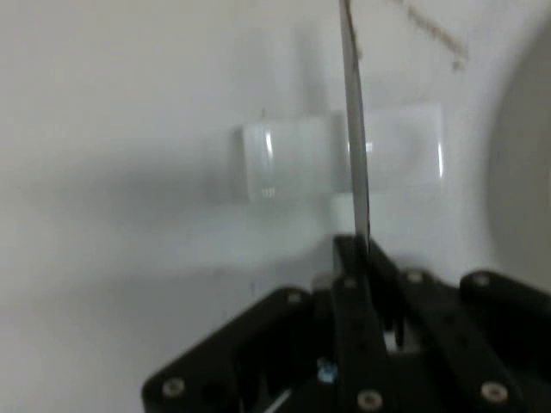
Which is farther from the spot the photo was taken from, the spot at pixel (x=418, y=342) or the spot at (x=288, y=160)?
spot at (x=288, y=160)

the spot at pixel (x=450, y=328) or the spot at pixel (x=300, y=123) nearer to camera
spot at pixel (x=450, y=328)

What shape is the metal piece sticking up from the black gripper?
Long, thin and narrow

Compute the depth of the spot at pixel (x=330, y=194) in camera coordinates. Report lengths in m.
0.179

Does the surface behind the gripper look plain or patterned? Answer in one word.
Plain

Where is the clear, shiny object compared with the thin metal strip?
The clear, shiny object is behind the thin metal strip, showing on both sides of it.

